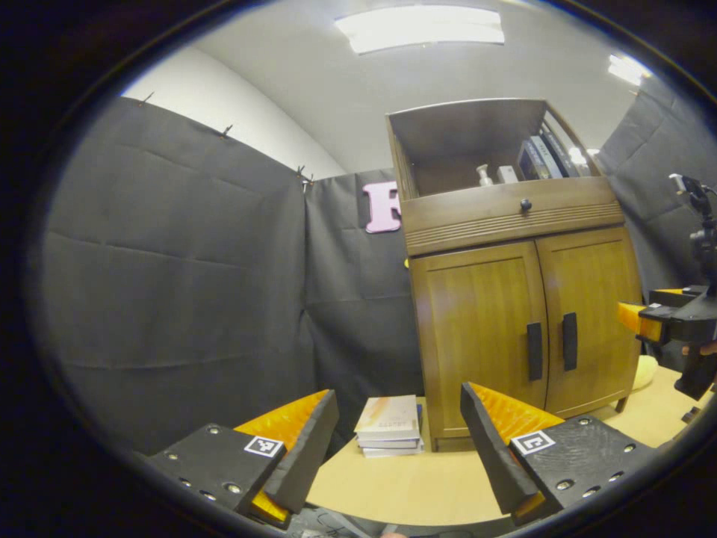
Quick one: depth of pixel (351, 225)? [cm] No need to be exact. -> Maybe 127 cm.
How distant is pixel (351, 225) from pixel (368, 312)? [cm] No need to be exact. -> It's about 53 cm.
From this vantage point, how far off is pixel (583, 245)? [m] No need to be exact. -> It's roughly 0.33 m from the lens.
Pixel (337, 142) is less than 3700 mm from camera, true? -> yes
